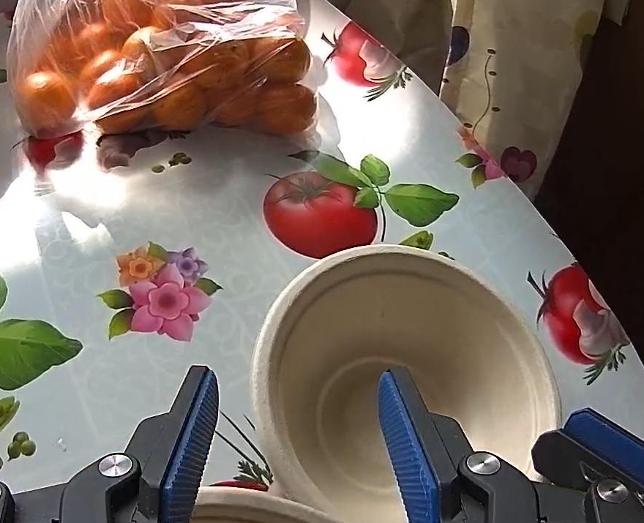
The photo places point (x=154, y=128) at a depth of 26.7 centimetres.
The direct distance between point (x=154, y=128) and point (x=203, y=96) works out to 3.8 centimetres.
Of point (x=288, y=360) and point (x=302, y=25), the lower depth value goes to point (x=288, y=360).
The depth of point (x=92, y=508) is 6.2 centimetres.
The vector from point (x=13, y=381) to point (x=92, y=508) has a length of 14.4 centimetres.
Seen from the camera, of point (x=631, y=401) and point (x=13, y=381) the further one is point (x=631, y=401).
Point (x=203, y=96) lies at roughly 26.0 centimetres from the camera.
